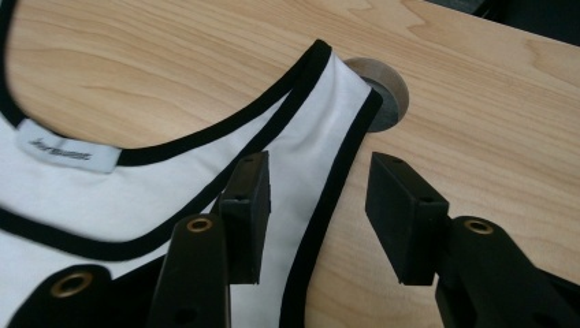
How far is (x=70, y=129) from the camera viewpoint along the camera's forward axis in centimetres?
15.9

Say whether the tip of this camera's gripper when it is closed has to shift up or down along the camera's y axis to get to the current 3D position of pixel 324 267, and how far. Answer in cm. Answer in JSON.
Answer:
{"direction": "down", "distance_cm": 4.1}

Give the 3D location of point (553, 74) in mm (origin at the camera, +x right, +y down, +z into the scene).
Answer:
(156, -53, 174)

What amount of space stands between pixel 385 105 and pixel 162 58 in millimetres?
134

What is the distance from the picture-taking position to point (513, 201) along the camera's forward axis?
0.483 ft

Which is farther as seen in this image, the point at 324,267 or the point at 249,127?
the point at 249,127

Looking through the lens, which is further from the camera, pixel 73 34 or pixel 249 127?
pixel 73 34

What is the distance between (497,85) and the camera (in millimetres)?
171

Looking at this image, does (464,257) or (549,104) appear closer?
(464,257)

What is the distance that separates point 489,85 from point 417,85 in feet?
0.14

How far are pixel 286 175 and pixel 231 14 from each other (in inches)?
4.45

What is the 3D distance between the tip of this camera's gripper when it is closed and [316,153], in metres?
0.04

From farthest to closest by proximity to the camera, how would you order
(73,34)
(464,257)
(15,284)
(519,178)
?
1. (73,34)
2. (519,178)
3. (15,284)
4. (464,257)

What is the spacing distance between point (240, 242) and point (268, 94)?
0.354ft

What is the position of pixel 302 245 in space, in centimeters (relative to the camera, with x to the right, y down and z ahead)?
(0.6, 3.8, 13.8)

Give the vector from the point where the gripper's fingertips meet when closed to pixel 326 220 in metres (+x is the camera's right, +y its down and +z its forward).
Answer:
(0.009, 0.021, 0.030)

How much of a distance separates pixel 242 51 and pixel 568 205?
191 mm

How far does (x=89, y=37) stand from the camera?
180mm

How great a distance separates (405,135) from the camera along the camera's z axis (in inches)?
6.28

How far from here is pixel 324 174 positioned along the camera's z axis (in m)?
0.15

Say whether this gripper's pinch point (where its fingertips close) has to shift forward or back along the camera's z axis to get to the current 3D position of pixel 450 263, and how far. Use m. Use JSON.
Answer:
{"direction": "back", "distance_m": 0.045}

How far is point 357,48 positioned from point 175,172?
0.417ft

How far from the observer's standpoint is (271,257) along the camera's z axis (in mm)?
137

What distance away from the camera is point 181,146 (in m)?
0.16

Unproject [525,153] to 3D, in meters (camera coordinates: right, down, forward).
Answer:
(0.125, -0.005, 0.156)

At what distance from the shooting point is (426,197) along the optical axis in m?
0.07

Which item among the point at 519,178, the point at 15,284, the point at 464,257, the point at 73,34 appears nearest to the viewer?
the point at 464,257
